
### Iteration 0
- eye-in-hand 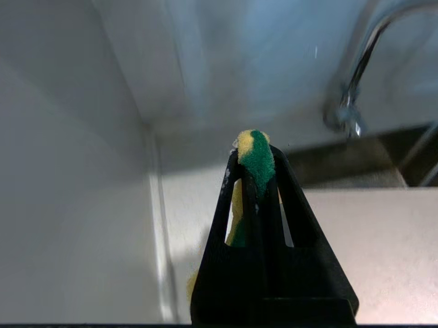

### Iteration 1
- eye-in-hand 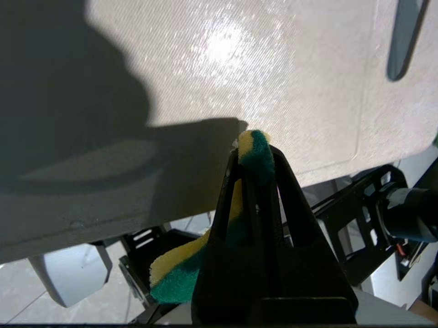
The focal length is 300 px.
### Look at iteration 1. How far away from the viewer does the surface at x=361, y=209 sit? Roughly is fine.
51 cm.

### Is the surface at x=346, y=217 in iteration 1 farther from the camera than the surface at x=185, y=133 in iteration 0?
No.

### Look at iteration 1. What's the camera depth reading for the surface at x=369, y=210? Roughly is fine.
52 cm.

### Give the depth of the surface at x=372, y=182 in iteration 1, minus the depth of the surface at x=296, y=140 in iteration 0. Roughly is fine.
-16 cm.

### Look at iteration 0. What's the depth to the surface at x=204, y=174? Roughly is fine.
64 cm.

